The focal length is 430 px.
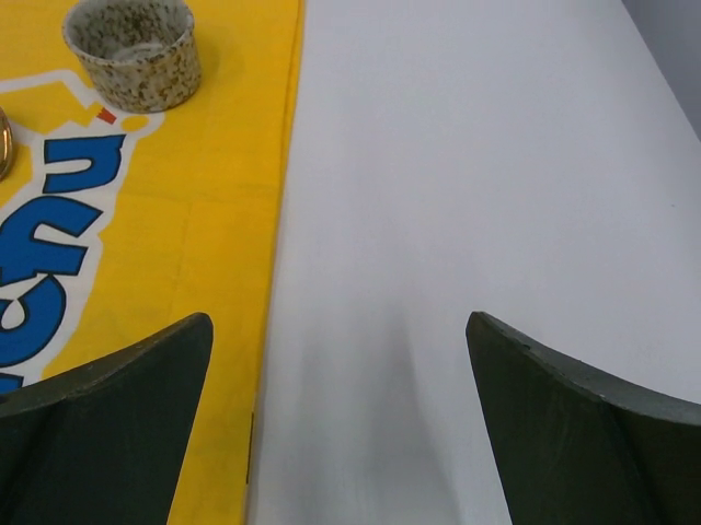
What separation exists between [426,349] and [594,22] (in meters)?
0.33

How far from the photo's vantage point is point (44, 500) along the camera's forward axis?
67mm

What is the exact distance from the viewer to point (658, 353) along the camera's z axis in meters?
0.22

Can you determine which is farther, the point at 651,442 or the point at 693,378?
the point at 693,378

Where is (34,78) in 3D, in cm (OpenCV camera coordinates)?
(-19.9, -11.9, 26.8)

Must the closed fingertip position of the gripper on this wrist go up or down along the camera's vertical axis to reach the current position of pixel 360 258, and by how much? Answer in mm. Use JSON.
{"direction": "up", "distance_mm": 24}

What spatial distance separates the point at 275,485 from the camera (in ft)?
0.57

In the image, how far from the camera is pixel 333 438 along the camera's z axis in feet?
0.61

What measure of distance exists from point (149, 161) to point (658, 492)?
10.24 inches

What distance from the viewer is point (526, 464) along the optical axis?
105 millimetres

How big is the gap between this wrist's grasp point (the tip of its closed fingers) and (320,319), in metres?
0.06

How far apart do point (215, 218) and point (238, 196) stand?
1.8 centimetres

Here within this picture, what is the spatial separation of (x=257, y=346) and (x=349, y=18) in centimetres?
26.3

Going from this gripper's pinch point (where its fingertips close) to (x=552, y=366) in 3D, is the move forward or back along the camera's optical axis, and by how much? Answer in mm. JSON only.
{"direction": "back", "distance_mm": 50}

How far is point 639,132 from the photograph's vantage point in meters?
0.30

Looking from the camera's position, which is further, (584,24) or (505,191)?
(584,24)

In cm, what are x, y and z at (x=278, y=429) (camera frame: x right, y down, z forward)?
(-3.1, 7.1, 18.5)

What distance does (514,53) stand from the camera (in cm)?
32.5

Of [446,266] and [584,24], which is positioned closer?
[446,266]

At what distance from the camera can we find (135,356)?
0.10 meters

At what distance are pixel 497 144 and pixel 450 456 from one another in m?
0.19

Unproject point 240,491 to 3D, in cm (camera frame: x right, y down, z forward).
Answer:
(-4.4, 9.1, 17.2)

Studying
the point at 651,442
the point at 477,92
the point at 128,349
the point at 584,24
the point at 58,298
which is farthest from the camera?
the point at 584,24

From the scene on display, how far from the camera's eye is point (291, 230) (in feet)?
0.76

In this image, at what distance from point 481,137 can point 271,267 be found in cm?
16.3

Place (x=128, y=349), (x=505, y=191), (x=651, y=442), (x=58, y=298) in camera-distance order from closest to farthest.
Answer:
(x=651, y=442) → (x=128, y=349) → (x=58, y=298) → (x=505, y=191)

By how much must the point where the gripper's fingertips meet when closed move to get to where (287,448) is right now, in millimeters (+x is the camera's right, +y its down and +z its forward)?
(-23, 58, 33)
